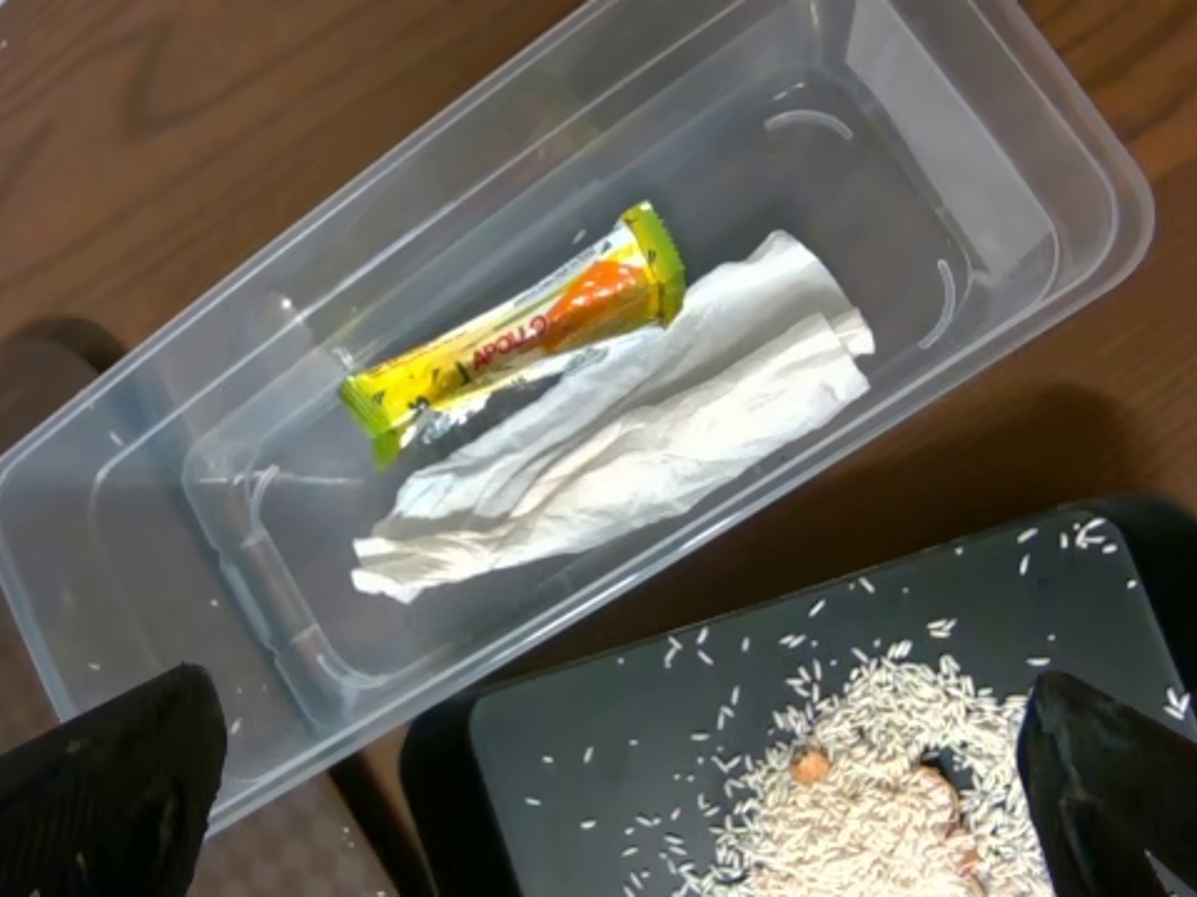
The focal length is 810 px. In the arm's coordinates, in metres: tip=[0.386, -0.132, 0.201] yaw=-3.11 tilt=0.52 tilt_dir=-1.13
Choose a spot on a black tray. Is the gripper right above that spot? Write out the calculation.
Black tray: at (1125, 611)
Where the gripper would land: (738, 563)
Offset right in the image ≈ 0.129 m
Offset up in the image ≈ -0.013 m
Image right, in the arm's axes = (cos(yaw), sin(yaw)) = (cos(-3.11), sin(-3.11)) = (-1.000, -0.032)
Image up, in the arm's axes = (-sin(yaw), cos(yaw)) = (0.032, -1.000)
Move = offset right × image right + offset up × image up = 0.129 × (-1.000, -0.032) + (-0.013) × (0.032, -1.000) = (-0.129, 0.009) m
Goal = tip + move = (0.386, -0.132) + (-0.129, 0.009) = (0.257, -0.123) m
Distance to move = √((-0.129)² + 0.009²) = 0.129 m
Lined up (within 0.02 m)? 0.129 ≥ 0.02, so no
